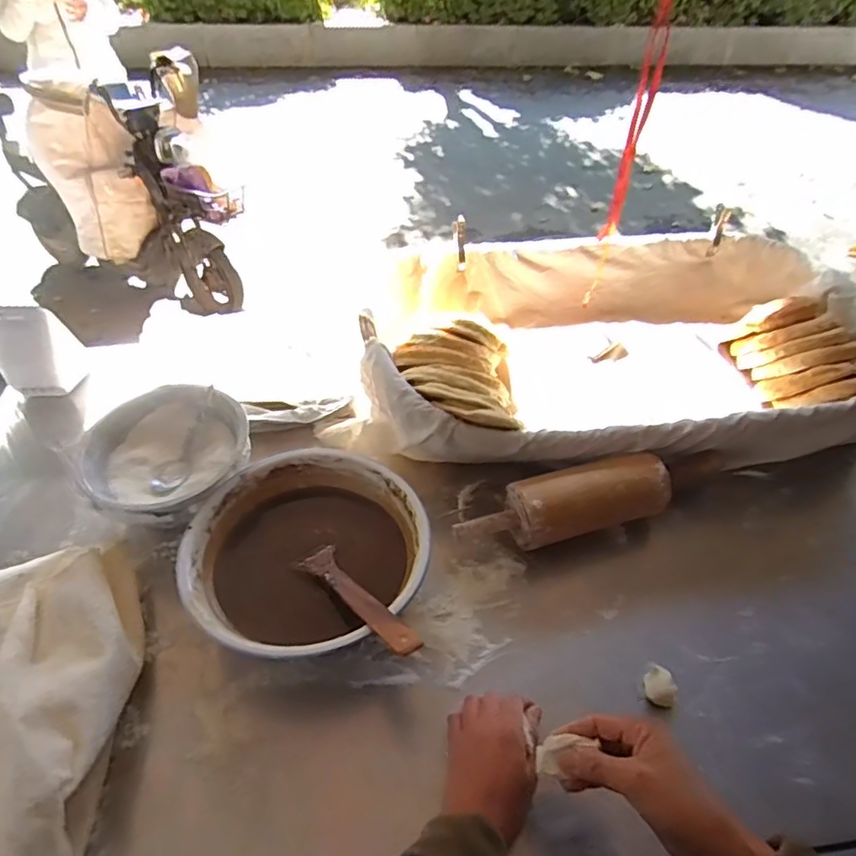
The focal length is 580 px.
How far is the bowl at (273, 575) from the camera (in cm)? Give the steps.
Endpoints: (177, 554), (430, 554)
Physical span ≈ 27.9 cm
Span in pixels = 430 − 177 = 253 px
Distance from the camera = focal length × physical span ÷ span in pixels = 580 × 27.9 ÷ 253 = 64.0 cm
